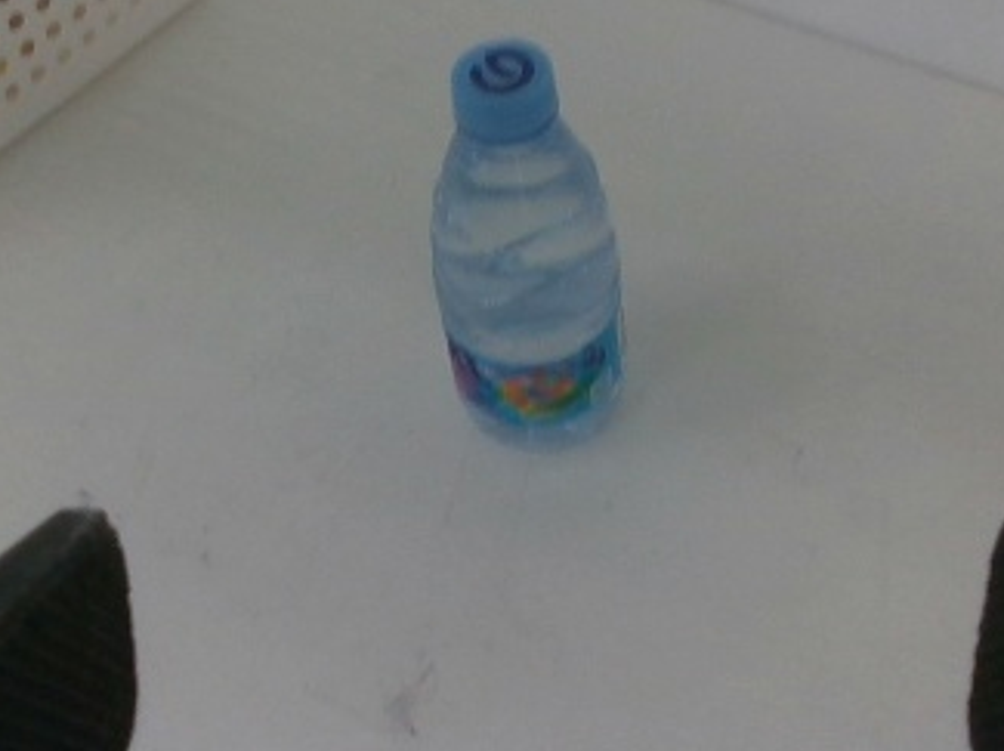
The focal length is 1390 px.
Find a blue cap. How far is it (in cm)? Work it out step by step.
Position in the image: (502, 75)
Edge pixels: (452, 91), (554, 91)
Size in the image = 554 - 452 = 102 px
Actual size ~ 3.0 cm
Distance = focal length * actual size / size in the image = 1390 * 3.0 / 102 = 40.9 cm
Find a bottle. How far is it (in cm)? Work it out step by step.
Position in the image: (523, 233)
Edge pixels: (434, 253), (613, 235)
Size in the image = sqrt((613 - 434)**2 + (253 - 235)**2) = 180 px
Actual size ~ 5.8 cm
Distance = focal length * actual size / size in the image = 1390 * 5.8 / 180 = 44.8 cm
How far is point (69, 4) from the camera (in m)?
0.65
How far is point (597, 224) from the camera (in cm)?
44.9
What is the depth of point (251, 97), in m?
0.68
